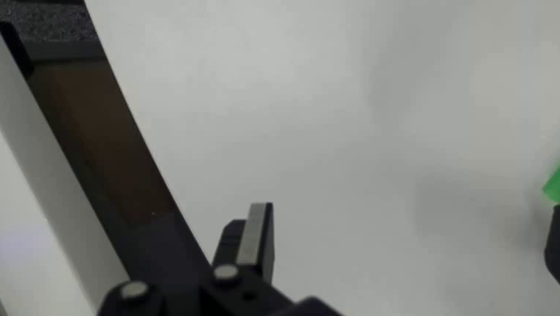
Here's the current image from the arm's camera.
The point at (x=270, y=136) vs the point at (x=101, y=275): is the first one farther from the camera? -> no
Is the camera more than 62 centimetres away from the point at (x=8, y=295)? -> no
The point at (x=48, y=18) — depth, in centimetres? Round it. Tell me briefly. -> Looks like 116 centimetres.
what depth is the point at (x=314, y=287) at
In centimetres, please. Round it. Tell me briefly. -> Looks like 21 centimetres.
